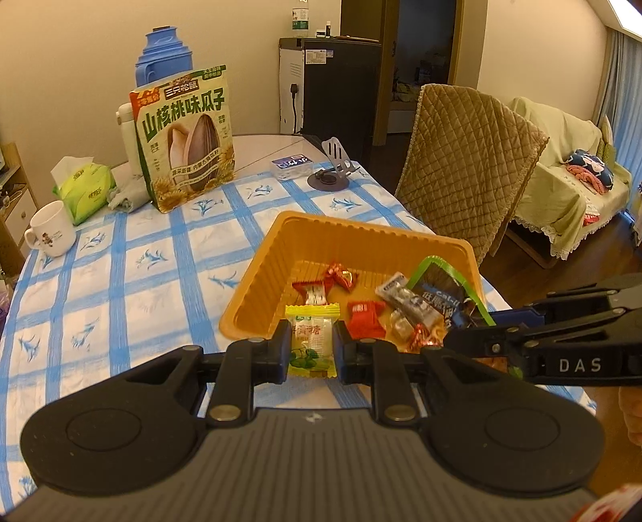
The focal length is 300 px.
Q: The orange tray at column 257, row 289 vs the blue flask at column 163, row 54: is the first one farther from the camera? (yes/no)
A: No
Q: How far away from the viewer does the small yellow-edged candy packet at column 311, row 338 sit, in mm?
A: It's roughly 142 mm from the lens.
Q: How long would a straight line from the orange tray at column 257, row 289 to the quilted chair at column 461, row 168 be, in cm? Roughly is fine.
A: About 74 cm, straight-line.
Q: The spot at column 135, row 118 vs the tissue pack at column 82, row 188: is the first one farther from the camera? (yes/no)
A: No
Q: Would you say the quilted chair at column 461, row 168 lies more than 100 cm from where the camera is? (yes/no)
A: No
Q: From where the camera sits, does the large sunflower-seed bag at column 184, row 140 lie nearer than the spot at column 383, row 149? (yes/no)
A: Yes
